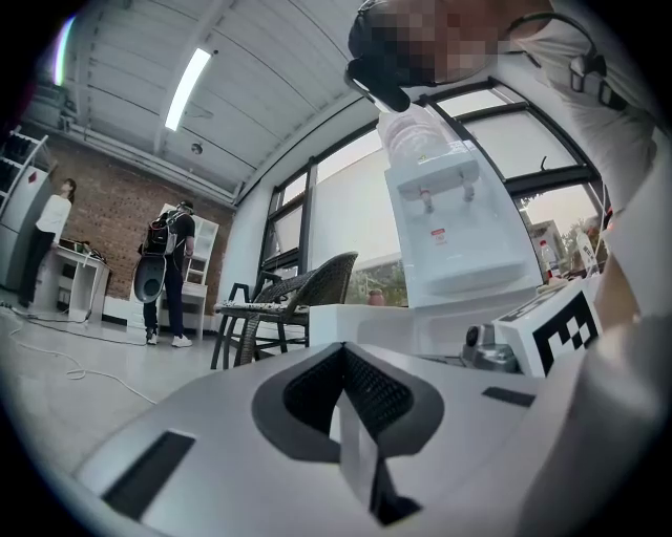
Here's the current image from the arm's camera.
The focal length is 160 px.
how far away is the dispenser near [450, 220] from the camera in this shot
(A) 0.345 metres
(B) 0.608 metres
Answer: A
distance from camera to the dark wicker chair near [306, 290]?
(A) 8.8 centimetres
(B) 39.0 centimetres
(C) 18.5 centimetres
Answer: B
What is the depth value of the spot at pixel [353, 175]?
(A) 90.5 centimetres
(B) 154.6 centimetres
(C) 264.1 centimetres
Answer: B
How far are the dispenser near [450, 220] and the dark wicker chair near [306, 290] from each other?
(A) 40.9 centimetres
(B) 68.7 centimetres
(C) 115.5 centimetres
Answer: A
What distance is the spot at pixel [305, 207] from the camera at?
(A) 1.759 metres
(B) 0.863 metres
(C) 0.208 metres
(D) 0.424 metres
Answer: A
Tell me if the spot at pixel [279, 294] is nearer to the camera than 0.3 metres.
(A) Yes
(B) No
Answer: B
